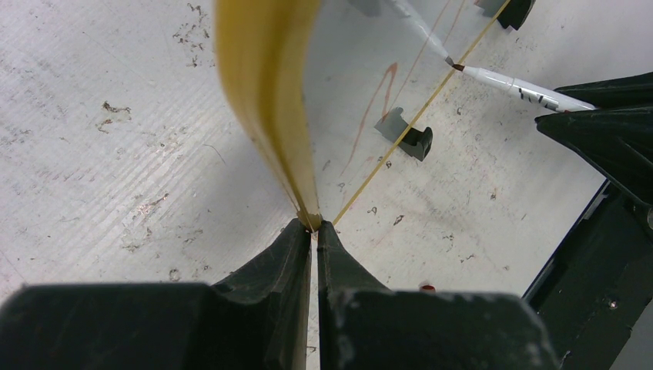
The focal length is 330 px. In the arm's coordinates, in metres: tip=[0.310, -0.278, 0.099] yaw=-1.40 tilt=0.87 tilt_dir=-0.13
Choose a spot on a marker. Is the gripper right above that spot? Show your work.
Marker: pixel (554, 100)
Where the gripper would land: (277, 205)
Offset right in the picture ≈ 0.147 m
Offset up in the picture ≈ 0.066 m
Picture right, in the arm's axes = (cos(yaw), sin(yaw)) = (cos(-1.40), sin(-1.40)) = (0.170, -0.985)
Picture up, in the arm's axes = (-sin(yaw), cos(yaw)) = (0.985, 0.170)
Move = offset right × picture right + offset up × picture up = 0.147 × (0.170, -0.985) + 0.066 × (0.985, 0.170) = (0.090, -0.134) m
Target = tip + move = (0.310, -0.278) + (0.090, -0.134) = (0.400, -0.412) m
Distance to move = √(0.090² + (-0.134)²) = 0.161 m
Lined up (within 0.02 m)? 0.161 ≥ 0.02, so no
